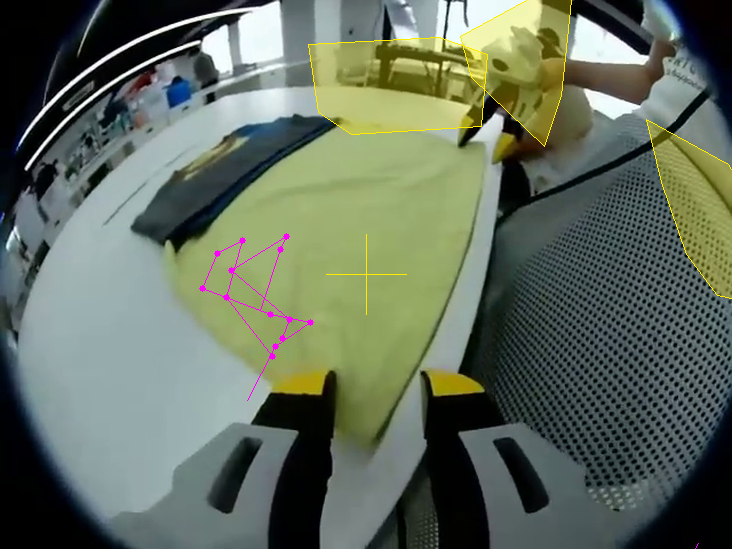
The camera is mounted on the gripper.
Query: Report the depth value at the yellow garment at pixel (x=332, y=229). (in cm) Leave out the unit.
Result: 19.1
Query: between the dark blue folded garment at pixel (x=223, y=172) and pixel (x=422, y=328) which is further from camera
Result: dark blue folded garment at pixel (x=223, y=172)
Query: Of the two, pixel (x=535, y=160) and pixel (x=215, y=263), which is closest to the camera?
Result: pixel (x=215, y=263)
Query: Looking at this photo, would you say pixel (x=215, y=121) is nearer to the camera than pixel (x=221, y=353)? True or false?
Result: False
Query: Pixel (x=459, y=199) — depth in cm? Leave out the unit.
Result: 22.0
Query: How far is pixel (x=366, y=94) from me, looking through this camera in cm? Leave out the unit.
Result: 50.9
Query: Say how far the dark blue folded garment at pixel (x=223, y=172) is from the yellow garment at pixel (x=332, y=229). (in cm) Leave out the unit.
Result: 20.2
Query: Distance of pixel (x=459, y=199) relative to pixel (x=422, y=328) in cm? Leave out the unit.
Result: 14.1
